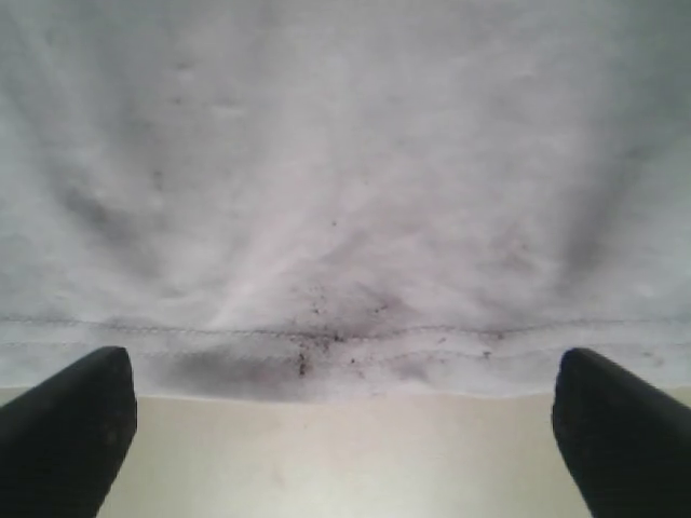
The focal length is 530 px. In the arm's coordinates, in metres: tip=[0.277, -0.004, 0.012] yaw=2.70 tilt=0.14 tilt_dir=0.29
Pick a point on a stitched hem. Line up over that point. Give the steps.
Stitched hem: at (346, 340)
Going straight down, the gripper lands at: (349, 324)
Gap right in the picture: about 0.000 m
Gap up in the picture: about -0.004 m
Picture right, in the arm's axes = (cos(yaw), sin(yaw)) = (cos(2.70), sin(2.70)) = (-0.904, 0.427)
Picture up, in the arm's axes = (-sin(yaw), cos(yaw)) = (-0.427, -0.904)
Move = gap right * picture right + gap up * picture up = 0.000 * (-0.904, 0.427) + (-0.004) * (-0.427, -0.904) = (0.002, 0.004) m
New position = tip + move = (0.277, -0.004) + (0.002, 0.004) = (0.279, 0.000) m
Length of the move = sqrt(0.002^2 + 0.004^2) = 0.004 m
Lined up before the move (within 0.02 m)? 0.004 < 0.02, so yes
